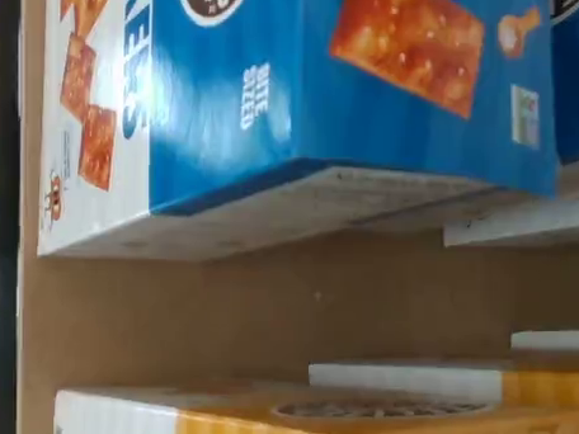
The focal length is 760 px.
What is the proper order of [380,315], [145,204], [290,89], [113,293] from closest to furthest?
1. [290,89]
2. [145,204]
3. [113,293]
4. [380,315]

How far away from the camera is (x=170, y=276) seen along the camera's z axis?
1.148 feet

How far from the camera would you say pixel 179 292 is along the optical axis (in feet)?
1.15

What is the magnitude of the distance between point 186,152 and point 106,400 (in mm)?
108

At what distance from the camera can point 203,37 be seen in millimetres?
188

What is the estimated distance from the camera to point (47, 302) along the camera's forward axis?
322 millimetres

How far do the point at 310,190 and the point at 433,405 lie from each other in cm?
5.6

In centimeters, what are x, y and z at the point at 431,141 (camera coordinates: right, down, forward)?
(2.9, -1.5, 15.4)

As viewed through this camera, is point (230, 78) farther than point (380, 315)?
No

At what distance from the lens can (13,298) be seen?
34.2 cm

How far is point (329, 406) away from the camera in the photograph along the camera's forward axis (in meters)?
0.18

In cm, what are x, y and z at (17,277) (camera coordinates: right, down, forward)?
(-12.1, 2.7, 34.1)

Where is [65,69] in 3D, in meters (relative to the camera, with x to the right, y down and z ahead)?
(-0.088, -0.058, 0.298)

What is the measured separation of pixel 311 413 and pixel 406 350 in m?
0.24

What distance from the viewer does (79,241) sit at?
272mm

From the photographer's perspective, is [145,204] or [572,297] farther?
[572,297]

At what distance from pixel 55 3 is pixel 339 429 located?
0.24m

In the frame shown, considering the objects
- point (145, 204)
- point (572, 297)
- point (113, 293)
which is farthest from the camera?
point (572, 297)

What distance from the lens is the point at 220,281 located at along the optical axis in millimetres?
362

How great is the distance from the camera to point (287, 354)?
1.232 feet

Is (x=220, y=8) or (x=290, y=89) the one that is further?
(x=220, y=8)

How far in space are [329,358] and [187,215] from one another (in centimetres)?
19.8

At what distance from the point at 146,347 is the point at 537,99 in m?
0.22
